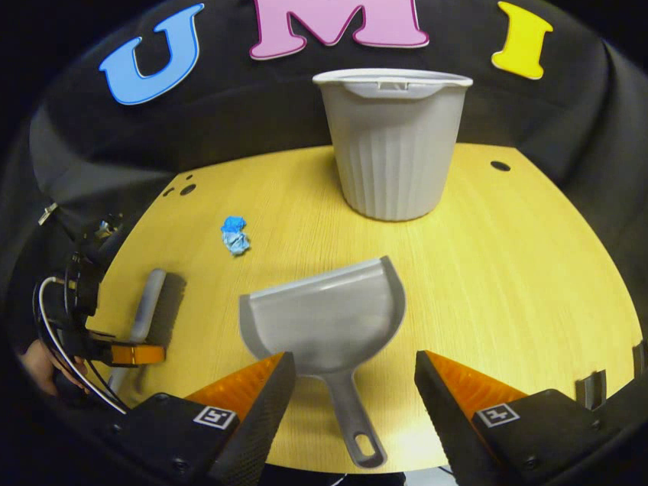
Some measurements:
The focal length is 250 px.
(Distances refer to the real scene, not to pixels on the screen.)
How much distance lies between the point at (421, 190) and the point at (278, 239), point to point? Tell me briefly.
It's about 9.5 inches.
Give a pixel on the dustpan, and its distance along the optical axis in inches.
(327, 314), 11.2 inches
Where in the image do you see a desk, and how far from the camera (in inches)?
(517, 269), 10.7 inches
